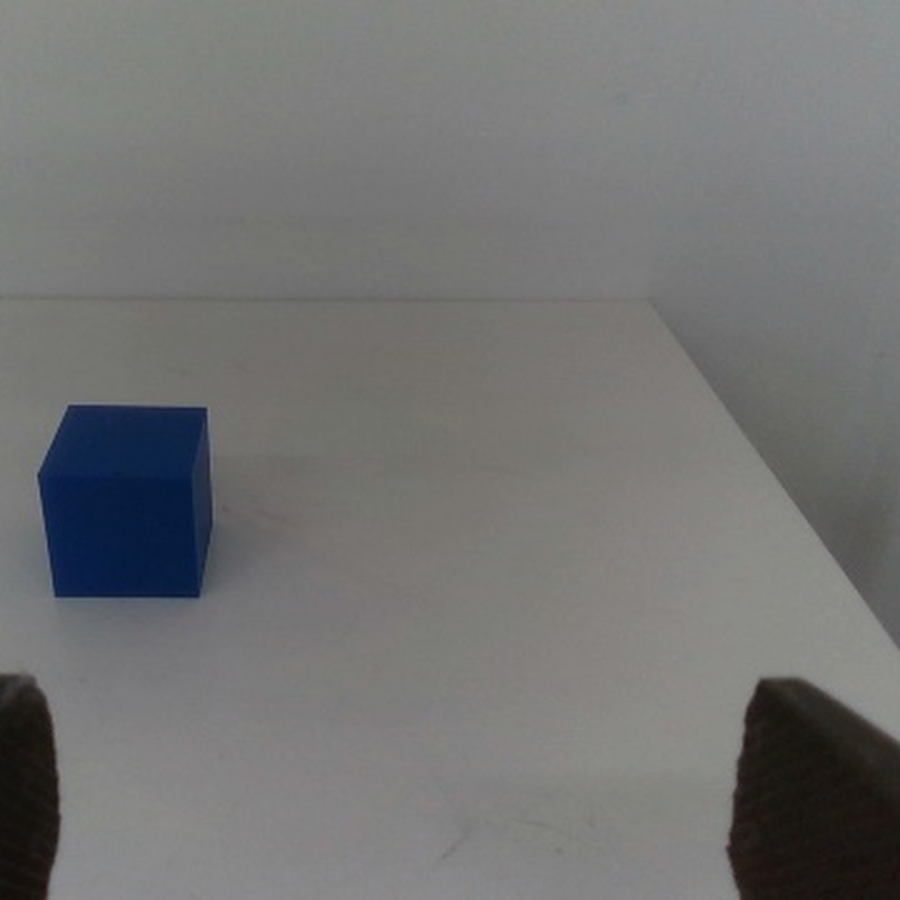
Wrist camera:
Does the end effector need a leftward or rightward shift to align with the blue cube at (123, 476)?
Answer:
left
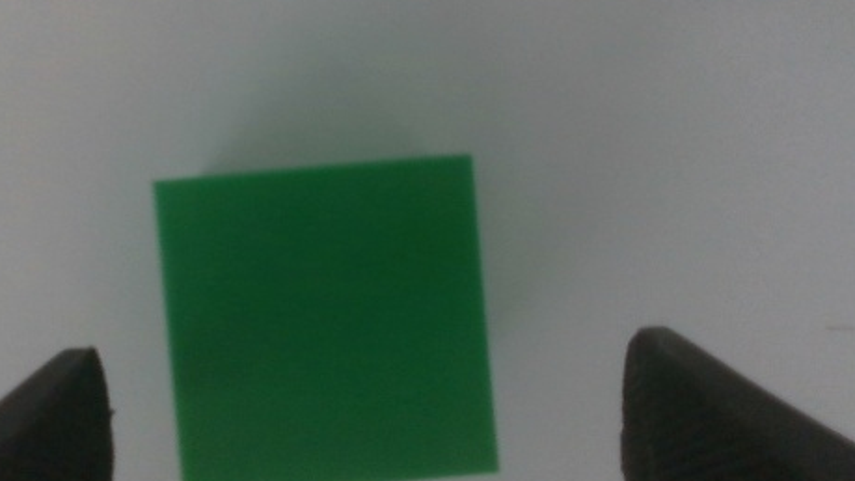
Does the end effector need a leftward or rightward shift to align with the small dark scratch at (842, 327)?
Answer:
right
